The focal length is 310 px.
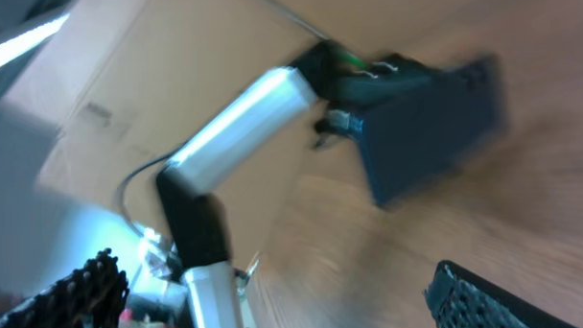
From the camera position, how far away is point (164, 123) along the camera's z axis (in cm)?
93.5

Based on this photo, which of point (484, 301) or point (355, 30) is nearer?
point (484, 301)

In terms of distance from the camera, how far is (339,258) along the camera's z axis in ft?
2.01

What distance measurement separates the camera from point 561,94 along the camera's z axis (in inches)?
15.03

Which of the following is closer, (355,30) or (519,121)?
(519,121)

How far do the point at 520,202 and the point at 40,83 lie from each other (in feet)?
3.60

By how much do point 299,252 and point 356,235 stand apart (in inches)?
8.45

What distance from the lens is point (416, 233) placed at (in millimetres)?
474

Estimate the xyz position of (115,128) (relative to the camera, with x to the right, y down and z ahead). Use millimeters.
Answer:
(-515, -105, 892)

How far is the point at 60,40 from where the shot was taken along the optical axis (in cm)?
84.7

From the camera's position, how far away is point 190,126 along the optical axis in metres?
0.96

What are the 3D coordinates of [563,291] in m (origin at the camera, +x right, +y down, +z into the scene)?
(0.248, 0.116, 0.290)

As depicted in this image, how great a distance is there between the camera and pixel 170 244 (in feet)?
1.12

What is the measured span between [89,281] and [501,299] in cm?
9.7

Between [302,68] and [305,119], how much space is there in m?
0.72

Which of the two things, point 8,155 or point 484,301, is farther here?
point 8,155

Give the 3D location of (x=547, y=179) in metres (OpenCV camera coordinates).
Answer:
(0.282, 0.017, 0.348)

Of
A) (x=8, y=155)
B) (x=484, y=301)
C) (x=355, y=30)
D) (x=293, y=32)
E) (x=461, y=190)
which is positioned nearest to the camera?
(x=484, y=301)

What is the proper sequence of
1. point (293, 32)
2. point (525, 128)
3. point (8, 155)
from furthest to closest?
point (8, 155)
point (293, 32)
point (525, 128)

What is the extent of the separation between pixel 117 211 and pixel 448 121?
0.93 metres

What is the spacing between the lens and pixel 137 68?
2.976 feet

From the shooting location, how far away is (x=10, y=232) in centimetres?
276.0

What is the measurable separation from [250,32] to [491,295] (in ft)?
3.49
